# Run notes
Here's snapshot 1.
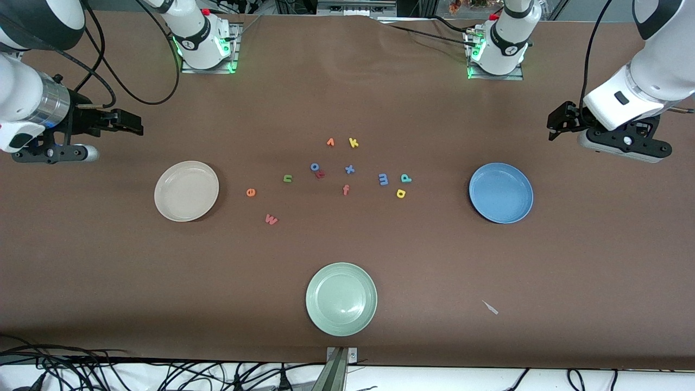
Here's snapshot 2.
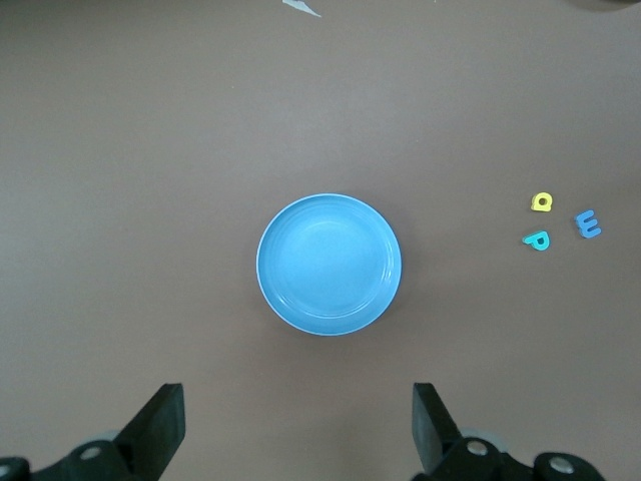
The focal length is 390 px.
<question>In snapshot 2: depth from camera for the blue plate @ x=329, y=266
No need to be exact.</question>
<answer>approx. 55 centimetres</answer>
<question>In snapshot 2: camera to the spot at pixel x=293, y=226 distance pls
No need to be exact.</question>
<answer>approx. 54 centimetres</answer>
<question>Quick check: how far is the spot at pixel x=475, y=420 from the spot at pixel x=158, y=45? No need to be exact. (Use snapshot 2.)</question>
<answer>approx. 70 centimetres</answer>
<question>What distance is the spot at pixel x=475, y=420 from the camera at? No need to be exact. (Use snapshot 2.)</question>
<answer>approx. 58 centimetres</answer>
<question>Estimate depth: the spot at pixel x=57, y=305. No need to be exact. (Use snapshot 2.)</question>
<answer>approx. 58 centimetres</answer>
